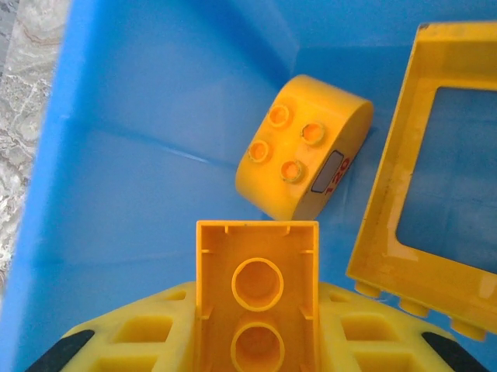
Measured along the approach axis, the fingertips are short of the blue bin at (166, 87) by 1.3in.
Depth aside, aligning with the blue bin needs a move of 1.2in to the left and 2.3in up.
